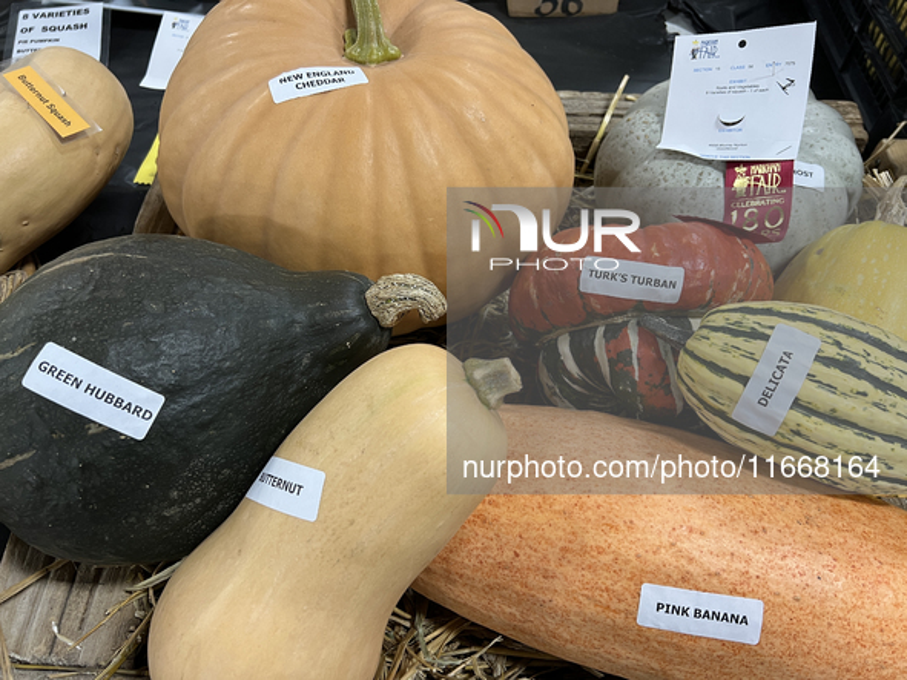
1. would the white paper entry tag at x=740, y=94 be more than 0.3 m across
Format: JSON
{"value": false}
2. Depth to the white paper entry tag at x=740, y=94, please. Measure in m. Format: JSON
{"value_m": 0.706}
